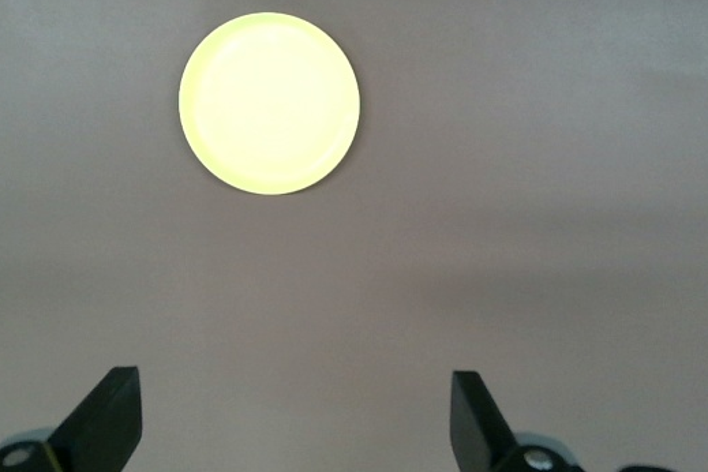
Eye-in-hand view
fingertips to the yellow plate seen at x=268, y=94, full move in tool frame pls -> 5.7cm to the left / 11.5cm up / 40.7cm forward
